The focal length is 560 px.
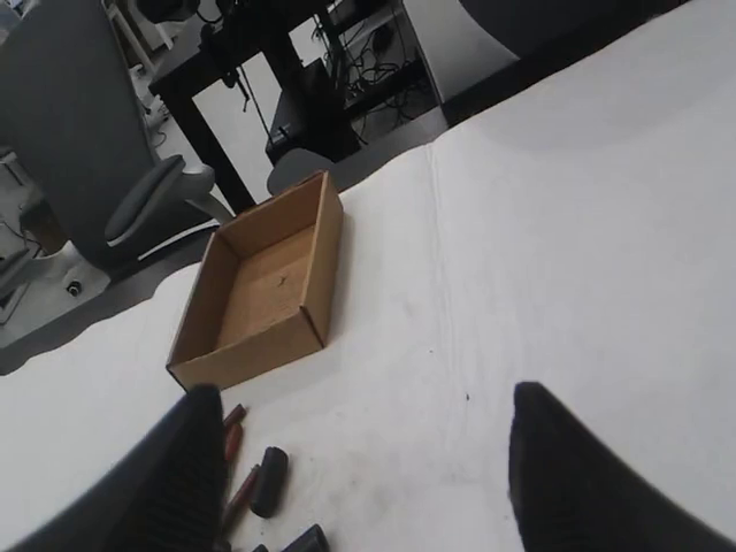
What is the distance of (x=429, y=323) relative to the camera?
342 millimetres

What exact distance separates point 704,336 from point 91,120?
115.8 centimetres

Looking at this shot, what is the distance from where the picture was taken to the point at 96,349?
1.710ft

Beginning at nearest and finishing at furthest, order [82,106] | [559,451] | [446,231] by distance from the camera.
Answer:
[559,451], [446,231], [82,106]

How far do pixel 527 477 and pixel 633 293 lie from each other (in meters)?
0.21

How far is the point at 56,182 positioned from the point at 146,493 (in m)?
1.33

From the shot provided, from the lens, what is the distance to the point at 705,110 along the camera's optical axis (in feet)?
1.19

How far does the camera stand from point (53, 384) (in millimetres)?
509

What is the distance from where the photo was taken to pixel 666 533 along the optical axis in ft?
0.25

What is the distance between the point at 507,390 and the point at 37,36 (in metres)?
1.16

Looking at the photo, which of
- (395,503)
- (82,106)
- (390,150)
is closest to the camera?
(395,503)

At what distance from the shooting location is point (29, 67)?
3.685 feet

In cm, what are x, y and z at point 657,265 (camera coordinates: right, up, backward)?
(14.7, -0.7, -29.5)

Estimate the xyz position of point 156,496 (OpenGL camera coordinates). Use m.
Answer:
(-0.032, -0.036, -0.085)

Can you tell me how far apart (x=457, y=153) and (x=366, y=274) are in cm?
12.9

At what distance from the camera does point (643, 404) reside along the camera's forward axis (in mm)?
251

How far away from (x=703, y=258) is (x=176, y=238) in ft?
3.60

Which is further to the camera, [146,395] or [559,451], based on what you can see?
[146,395]

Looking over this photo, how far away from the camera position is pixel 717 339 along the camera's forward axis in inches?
10.04

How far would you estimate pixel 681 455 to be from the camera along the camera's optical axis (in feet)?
0.76

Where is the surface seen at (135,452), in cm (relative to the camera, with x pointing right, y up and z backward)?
(-3.8, -3.2, -9.3)

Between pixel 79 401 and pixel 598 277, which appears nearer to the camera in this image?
pixel 598 277

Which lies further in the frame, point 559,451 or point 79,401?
point 79,401
